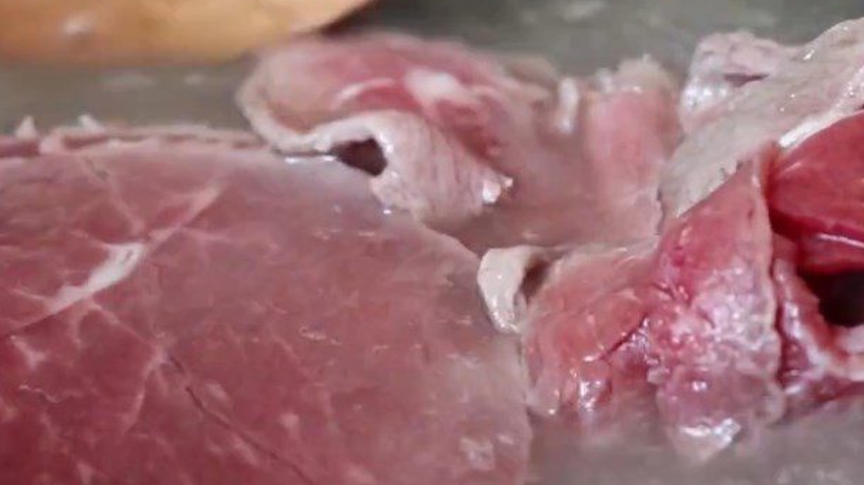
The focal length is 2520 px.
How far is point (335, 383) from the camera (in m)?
0.275
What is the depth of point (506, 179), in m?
0.307
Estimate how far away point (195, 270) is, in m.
0.288
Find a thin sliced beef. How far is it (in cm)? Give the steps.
Position in the image: (476, 137)
Edges: (245, 86), (655, 175)
Size in pixels = √((655 − 245)² + (175 − 86)²) = 420 px
True size ≈ 5.2 cm
Distance = focal length × true size ÷ size in pixels = 2520 × 5.2 ÷ 420 = 31.2 cm
